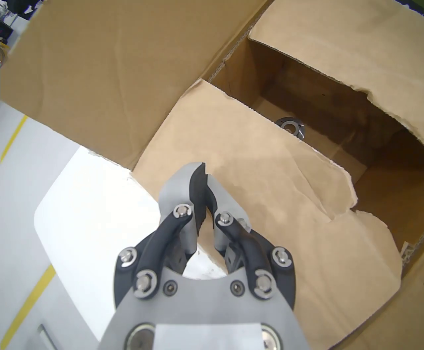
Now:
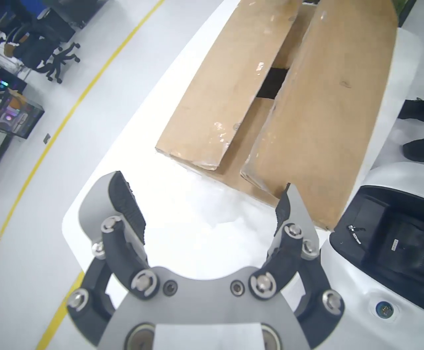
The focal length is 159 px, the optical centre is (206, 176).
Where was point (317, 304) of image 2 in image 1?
on the gripper
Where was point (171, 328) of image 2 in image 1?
on the gripper
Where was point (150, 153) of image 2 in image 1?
hidden
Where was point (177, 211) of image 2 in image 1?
hidden
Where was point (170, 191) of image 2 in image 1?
[156, 206]
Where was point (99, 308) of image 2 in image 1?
on the gripper
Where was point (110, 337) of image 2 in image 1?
on the gripper
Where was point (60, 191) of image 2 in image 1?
[43, 158]
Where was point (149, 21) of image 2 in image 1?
out of view
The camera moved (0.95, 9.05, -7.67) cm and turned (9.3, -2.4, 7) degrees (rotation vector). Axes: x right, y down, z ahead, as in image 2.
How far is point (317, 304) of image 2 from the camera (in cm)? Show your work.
Same point in image 1: it moves with the camera, so can't triangulate
Depth ~ 6.3 cm
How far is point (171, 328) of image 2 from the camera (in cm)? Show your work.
Same point in image 1: it moves with the camera, so can't triangulate
Depth ~ 4.8 cm
